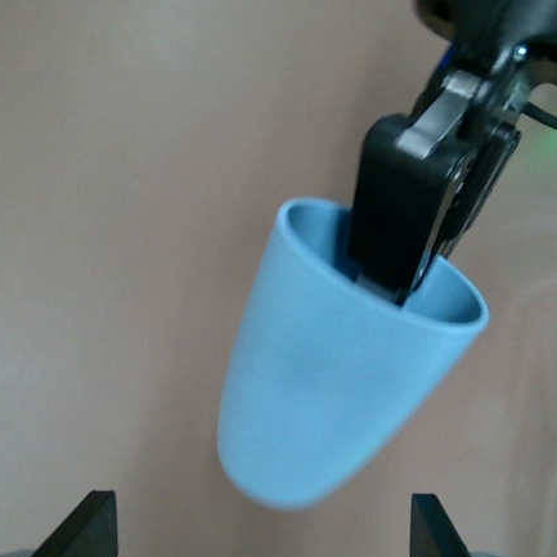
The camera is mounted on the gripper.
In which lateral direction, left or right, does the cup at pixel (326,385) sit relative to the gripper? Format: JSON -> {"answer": "right"}
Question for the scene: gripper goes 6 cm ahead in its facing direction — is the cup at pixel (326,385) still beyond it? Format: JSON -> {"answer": true}
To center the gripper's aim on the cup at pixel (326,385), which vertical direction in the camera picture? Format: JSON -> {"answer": "up"}
